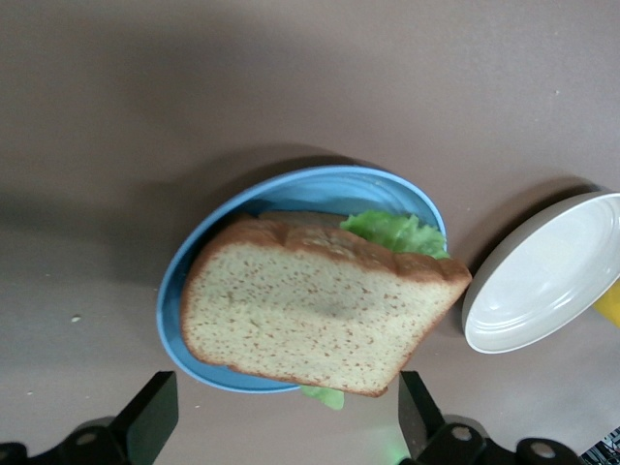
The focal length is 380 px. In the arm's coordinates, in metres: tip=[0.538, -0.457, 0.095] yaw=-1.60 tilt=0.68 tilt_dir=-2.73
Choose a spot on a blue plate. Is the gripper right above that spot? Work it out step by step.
Blue plate: pixel (330, 189)
Spot straight below the gripper: (260, 290)
Offset right in the image ≈ 0.054 m
Offset up in the image ≈ 0.032 m
Image right, in the arm's axes = (cos(yaw), sin(yaw)) = (cos(-1.60), sin(-1.60)) = (-0.029, -1.000)
Image up, in the arm's axes = (-sin(yaw), cos(yaw)) = (1.000, -0.029)
Move = offset right · image right + offset up · image up = 0.054 · (-0.029, -1.000) + 0.032 · (1.000, -0.029) = (0.030, -0.055) m
Target = tip + move = (0.538, -0.457) + (0.030, -0.055) = (0.568, -0.512) m
Distance to move = √(0.030² + (-0.055)²) = 0.063 m
Lined up (within 0.02 m)? 0.063 ≥ 0.02, so no
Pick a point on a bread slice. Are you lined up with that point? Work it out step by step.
Bread slice: pixel (313, 305)
Spot straight below the gripper: (260, 290)
Offset right in the image ≈ 0.026 m
Offset up in the image ≈ -0.012 m
Image right, in the arm's axes = (cos(yaw), sin(yaw)) = (cos(-1.60), sin(-1.60)) = (-0.029, -1.000)
Image up, in the arm's axes = (-sin(yaw), cos(yaw)) = (1.000, -0.029)
Move = offset right · image right + offset up · image up = 0.026 · (-0.029, -1.000) + (-0.012) · (1.000, -0.029) = (-0.013, -0.026) m
Target = tip + move = (0.538, -0.457) + (-0.013, -0.026) = (0.525, -0.483) m
Distance to move = √((-0.013)² + (-0.026)²) = 0.029 m
Lined up (within 0.02 m)? 0.029 ≥ 0.02, so no
